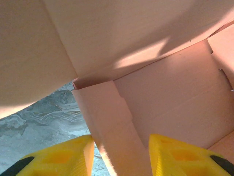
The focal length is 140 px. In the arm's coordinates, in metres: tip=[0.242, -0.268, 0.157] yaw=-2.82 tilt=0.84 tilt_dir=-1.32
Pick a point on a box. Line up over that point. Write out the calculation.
Box: pixel (168, 91)
Where the gripper would land: (113, 144)
Error right in the picture ≈ 0.050 m
Error up in the picture ≈ 0.048 m
Picture right, in the arm's axes = (cos(yaw), sin(yaw)) = (cos(-2.82), sin(-2.82)) = (-0.949, -0.316)
Picture up, in the arm's axes = (-sin(yaw), cos(yaw)) = (0.316, -0.949)
Move = error right × picture right + error up × picture up = 0.050 × (-0.949, -0.316) + 0.048 × (0.316, -0.949) = (-0.032, -0.061) m
New position = tip + move = (0.242, -0.268) + (-0.032, -0.061) = (0.210, -0.329) m
Distance to move = √((-0.032)² + (-0.061)²) = 0.069 m
Lined up before the move (within 0.02 m)? 0.069 ≥ 0.02, so no
